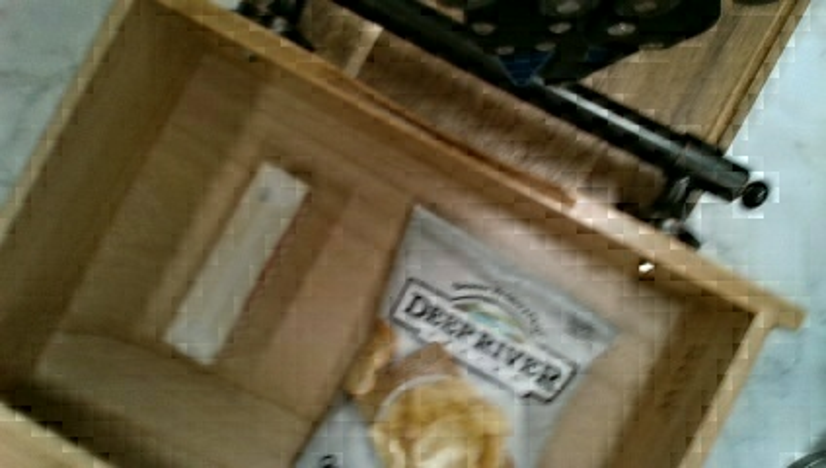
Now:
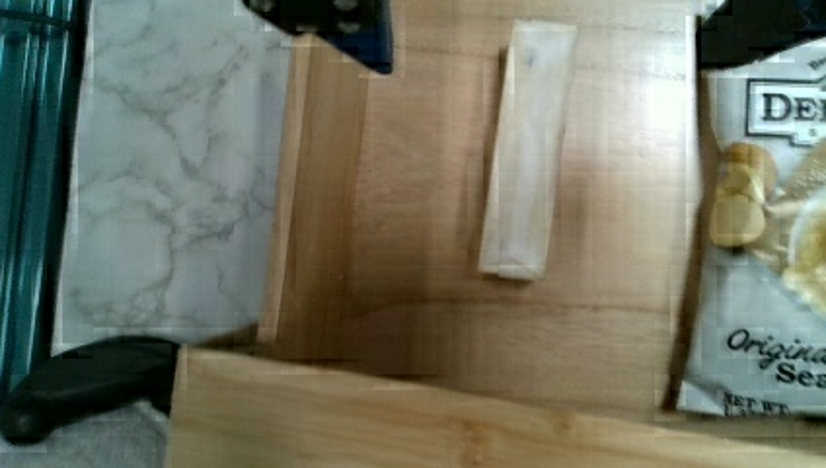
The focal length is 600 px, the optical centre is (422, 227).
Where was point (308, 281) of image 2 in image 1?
[11, 305]
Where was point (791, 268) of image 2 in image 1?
[377, 425]
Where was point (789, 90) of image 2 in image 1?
[433, 298]
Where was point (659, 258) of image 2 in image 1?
[318, 375]
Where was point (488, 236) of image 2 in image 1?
[180, 318]
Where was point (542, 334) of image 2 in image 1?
[210, 402]
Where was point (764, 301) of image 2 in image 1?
[351, 441]
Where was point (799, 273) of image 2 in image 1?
[381, 432]
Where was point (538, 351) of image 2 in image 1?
[201, 414]
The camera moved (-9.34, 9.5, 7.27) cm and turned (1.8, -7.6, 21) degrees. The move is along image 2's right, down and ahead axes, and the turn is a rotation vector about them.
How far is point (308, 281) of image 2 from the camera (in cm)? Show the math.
In image 1: (11, 305)
Lens distortion: small
Corrected for the turn = (11, 305) rotated by (-1.8, 7.6, -21) degrees = (168, 437)
Disparity in y = 437 - 281 = 156 px
Pixels from centre = 437 - 227 = 210 px
Depth = (focal length * move down - pixels from centre * move ahead) / disparity = (600 * 9.5 - 210 * 7.27) / 156 = (5700 - 1526.7) / 156 = 4173.3 / 156 = 26.8 cm
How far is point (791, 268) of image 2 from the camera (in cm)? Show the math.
In image 1: (377, 425)
Lens distortion: small
Corrected for the turn = (377, 425) rotated by (-1.8, 7.6, -21) degrees = (534, 436)
Disparity in x = 534 - 791 = -257 px
Pixels from centre = 534 - 422 = 112 px
Depth = (focal length * move right - pixels from centre * move ahead) / disparity = (600 * (-9.34) - 112 * 7.27) / (-257) = (-5604 - 814.24) / (-257) = -6418.24 / (-257) = 25.0 cm
